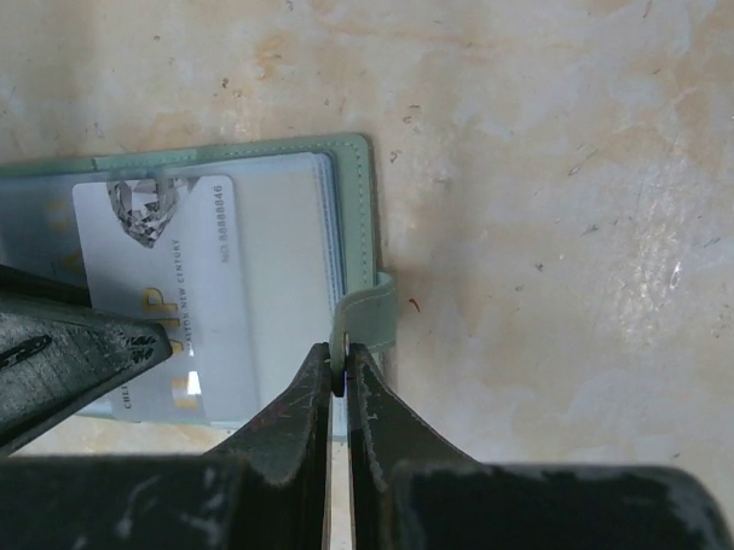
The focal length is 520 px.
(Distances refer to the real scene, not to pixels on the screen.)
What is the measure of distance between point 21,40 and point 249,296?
0.125 m

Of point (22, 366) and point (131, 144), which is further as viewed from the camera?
point (131, 144)

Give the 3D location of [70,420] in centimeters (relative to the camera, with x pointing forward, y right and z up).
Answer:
(22.4, -13.0, -6.4)

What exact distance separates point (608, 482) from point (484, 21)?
141 mm

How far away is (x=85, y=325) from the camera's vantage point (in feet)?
0.535

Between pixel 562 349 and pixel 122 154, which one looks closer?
pixel 562 349

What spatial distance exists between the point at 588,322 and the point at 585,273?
0.049 feet

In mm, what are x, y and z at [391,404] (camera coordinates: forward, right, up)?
(97, 4, -24)

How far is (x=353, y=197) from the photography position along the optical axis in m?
0.165

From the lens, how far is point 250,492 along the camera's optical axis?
37mm

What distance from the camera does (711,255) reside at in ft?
0.474

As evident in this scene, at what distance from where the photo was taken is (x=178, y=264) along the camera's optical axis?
0.586 ft

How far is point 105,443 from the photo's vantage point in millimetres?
222

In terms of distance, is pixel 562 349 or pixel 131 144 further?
pixel 131 144

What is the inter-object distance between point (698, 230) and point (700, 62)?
0.044m

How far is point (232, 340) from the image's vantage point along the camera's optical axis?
183mm

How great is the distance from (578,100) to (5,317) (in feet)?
0.578

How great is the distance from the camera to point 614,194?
147 mm

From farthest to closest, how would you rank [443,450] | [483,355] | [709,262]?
1. [483,355]
2. [709,262]
3. [443,450]

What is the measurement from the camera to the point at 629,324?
0.507 ft

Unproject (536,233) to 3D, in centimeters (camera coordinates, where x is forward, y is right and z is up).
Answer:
(15.5, 5.0, 1.2)

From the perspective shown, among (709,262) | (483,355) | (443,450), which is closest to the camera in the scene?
(443,450)

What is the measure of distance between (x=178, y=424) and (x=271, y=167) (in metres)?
0.112
